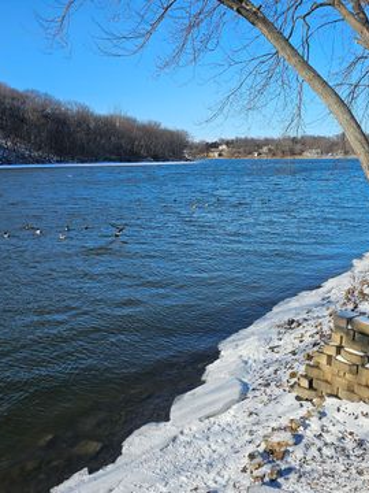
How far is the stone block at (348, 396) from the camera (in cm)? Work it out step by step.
Endpoints: (338, 393), (360, 399)
Actual span: about 23.9 cm
Span in the image = sqrt((360 - 338)^2 + (399 - 393)^2) = 23 px
Focal length: about 460 px
Depth = focal length * actual span / span in the image = 460 * 23.9 / 23 = 478.0 cm
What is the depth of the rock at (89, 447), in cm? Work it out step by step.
Endpoints: (72, 448), (101, 448)
Actual span: about 33.0 cm
Span in the image = 101 - 72 = 29 px
Depth = focal length * actual span / span in the image = 460 * 33.0 / 29 = 523.4 cm
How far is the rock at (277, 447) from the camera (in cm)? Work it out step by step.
Endpoints: (263, 442), (295, 442)
Actual span: about 29.1 cm
Span in the image = 295 - 263 = 32 px
Depth = focal length * actual span / span in the image = 460 * 29.1 / 32 = 418.3 cm
